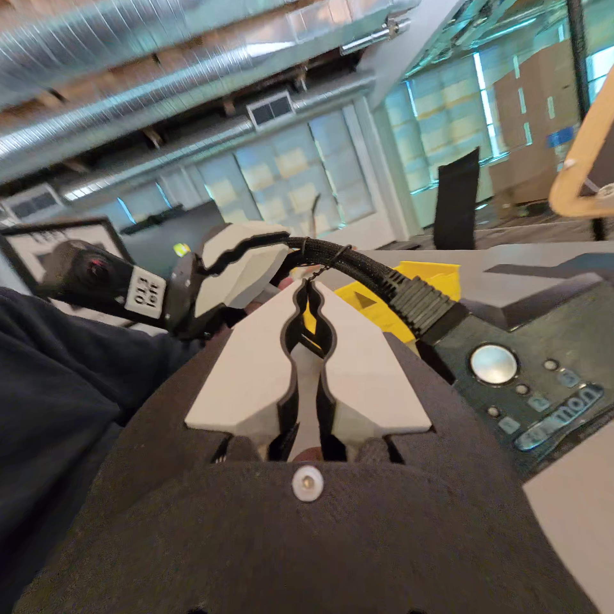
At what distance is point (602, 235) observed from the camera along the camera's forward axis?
1.415 m

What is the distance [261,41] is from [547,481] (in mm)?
3873

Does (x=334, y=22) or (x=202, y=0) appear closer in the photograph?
(x=202, y=0)

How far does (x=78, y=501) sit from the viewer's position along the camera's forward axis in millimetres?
208

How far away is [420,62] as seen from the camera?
4.090 meters

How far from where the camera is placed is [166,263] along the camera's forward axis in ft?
11.451

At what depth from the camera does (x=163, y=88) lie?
2.608 metres

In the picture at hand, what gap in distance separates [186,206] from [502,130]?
4803 millimetres

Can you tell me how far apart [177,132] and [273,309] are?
531.6 cm

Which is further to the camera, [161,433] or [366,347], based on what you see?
[366,347]

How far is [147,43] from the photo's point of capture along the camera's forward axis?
2118 millimetres

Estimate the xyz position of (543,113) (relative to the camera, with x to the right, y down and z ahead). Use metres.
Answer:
(2.503, -2.053, 2.726)

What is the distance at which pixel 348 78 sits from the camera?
4143 mm

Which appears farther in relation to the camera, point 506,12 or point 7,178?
point 506,12

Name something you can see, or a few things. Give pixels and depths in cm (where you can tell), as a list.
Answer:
- grey bench (574, 518): 18.6 cm
- cable (352, 262)
- black switch (538, 375): 9.6 cm
- yellow bin (428, 275)
- dark sleeve (66, 365): 28.1 cm

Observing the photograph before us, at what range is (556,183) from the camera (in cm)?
33.3

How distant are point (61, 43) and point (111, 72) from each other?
86.3 centimetres

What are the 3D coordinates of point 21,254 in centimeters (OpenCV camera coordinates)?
(-64.0, -11.8, 57.8)
